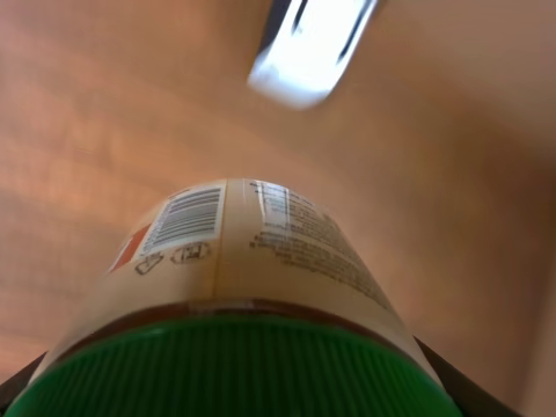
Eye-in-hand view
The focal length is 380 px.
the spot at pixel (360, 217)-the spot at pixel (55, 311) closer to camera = spot at pixel (55, 311)
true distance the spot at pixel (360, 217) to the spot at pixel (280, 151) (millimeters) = 148
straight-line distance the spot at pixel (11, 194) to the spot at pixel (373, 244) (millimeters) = 425
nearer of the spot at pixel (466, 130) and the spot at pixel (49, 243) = spot at pixel (49, 243)
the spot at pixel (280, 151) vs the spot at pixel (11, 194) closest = spot at pixel (11, 194)
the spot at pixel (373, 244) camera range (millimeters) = 523
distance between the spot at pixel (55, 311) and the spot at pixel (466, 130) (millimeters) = 609
